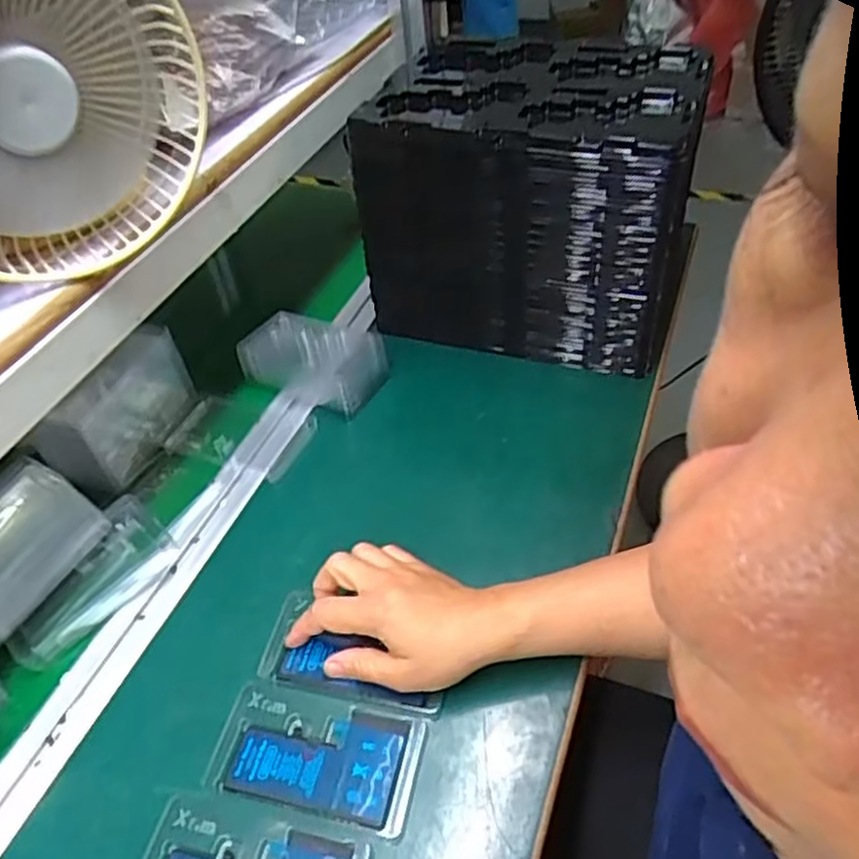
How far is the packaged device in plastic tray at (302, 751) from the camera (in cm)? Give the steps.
Endpoints: (226, 724), (415, 781)
Physical size ≈ 12.5 cm
Size in the image = sqrt((415 - 226)^2 + (781 - 724)^2) = 197 px
Focal length ≈ 730 px
Distance from the camera = focal length * physical size / size in the image = 730 * 12.5 / 197 = 46.3 cm
